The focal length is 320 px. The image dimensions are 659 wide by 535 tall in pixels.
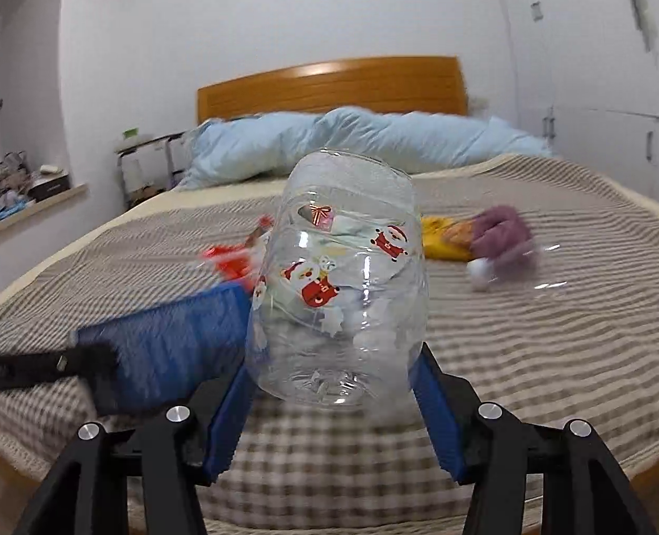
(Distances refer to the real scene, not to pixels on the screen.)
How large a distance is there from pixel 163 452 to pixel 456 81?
226.0 centimetres

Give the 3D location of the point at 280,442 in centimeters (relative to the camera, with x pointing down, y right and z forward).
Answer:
(10.2, -2.9, 16.8)

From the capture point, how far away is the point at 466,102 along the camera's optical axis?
178.1 cm

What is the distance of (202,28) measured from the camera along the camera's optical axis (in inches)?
66.00

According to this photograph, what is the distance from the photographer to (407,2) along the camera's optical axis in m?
1.574

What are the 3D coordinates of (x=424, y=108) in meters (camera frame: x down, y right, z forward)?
(-1.012, 0.599, 1.828)

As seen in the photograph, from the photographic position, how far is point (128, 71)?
166.6 centimetres

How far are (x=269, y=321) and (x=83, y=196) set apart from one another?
202.8cm

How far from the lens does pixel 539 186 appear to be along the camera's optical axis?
0.658m

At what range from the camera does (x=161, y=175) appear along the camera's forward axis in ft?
6.008

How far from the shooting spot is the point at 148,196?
6.006 feet

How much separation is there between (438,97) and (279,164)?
129.1cm

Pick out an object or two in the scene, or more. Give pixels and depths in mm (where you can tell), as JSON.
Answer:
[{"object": "checked bedspread", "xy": [573, 339], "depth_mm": 200}, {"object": "yellow wrapper", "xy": [437, 232], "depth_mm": 387}, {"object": "clear plastic jar", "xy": [342, 276]}]

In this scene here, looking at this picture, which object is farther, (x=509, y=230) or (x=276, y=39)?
(x=276, y=39)

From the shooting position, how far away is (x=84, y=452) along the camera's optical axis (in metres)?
0.052

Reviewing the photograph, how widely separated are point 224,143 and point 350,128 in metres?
0.609

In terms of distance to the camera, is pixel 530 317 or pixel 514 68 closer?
pixel 530 317

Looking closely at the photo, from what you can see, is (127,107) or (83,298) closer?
(83,298)
